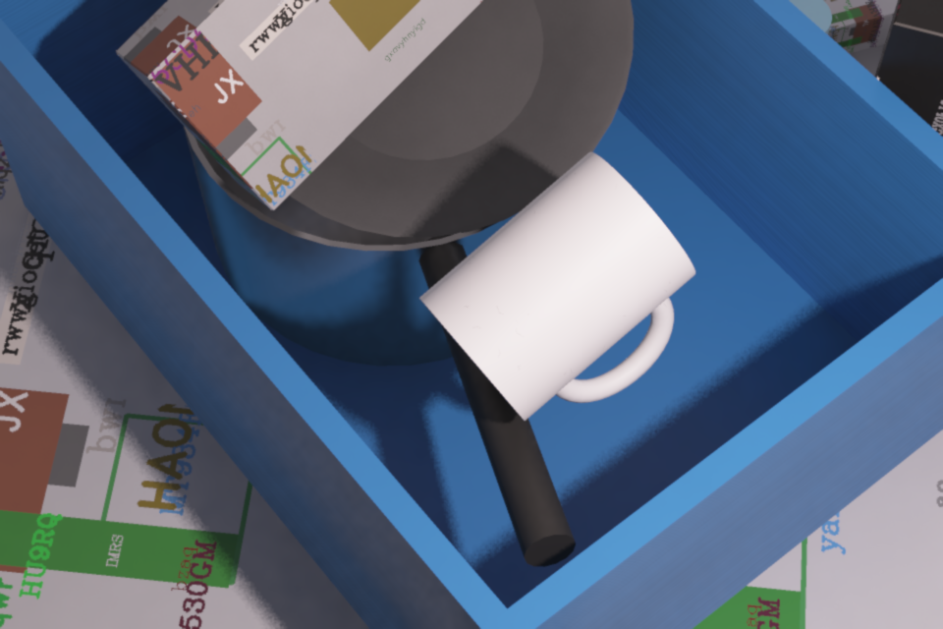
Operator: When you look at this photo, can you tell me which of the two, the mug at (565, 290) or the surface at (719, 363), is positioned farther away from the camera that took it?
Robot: surface at (719, 363)
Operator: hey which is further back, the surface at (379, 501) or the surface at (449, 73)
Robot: surface at (449, 73)
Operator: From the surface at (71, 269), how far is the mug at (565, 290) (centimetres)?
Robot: 34.9
